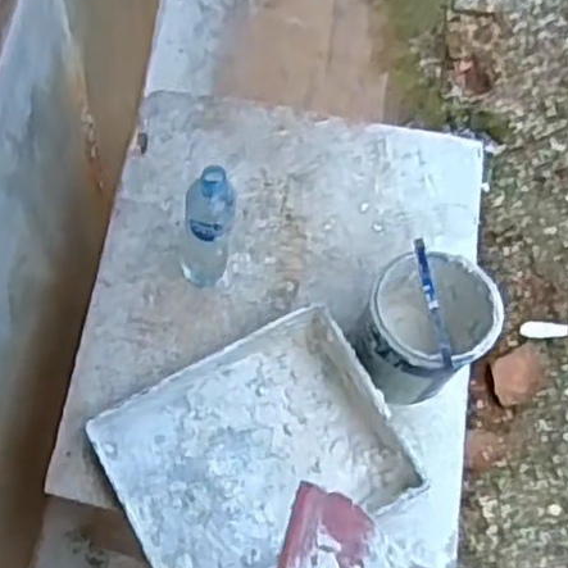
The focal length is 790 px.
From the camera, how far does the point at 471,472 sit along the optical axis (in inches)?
69.18

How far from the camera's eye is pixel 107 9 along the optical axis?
4.965 ft

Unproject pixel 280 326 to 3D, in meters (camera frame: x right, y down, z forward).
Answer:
(-0.009, 0.060, 1.059)

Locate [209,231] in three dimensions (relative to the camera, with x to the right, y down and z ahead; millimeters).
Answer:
(-98, -63, 1011)

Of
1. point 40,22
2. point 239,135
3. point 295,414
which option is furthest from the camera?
point 239,135

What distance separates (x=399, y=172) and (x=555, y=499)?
0.857m

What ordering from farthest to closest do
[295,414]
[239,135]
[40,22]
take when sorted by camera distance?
[239,135]
[40,22]
[295,414]

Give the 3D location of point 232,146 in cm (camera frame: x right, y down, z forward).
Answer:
(-8.6, -20.9, 127.6)

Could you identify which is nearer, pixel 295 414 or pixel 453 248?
pixel 295 414

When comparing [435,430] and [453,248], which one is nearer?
[435,430]

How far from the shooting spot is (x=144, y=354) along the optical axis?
108.5 centimetres

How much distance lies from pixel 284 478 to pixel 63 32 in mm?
776

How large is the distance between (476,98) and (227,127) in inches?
44.88

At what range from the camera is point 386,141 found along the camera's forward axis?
51.48 inches

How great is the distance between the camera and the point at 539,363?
186.8 centimetres

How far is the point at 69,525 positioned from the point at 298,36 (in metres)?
1.373

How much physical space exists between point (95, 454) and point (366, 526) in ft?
2.202

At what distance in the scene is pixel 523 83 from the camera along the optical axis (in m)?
2.292

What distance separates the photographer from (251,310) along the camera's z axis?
1.150m

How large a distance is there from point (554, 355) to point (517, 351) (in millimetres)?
83

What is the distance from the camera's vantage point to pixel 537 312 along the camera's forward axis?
76.48 inches

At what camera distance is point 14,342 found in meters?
1.152
